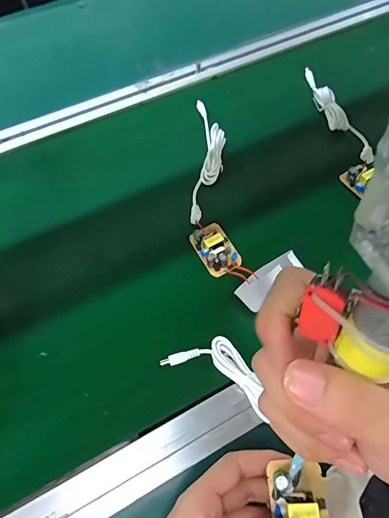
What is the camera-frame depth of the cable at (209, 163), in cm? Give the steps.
Opposite edges: (200, 99), (193, 225)
Real span across the view ≈ 15.7 cm
Span in the image = √((200 - 193)² + (225 - 99)²) = 126 px
Focal length ≈ 380 px
Depth = focal length × real span / span in the image = 380 × 15.7 / 126 = 47.3 cm
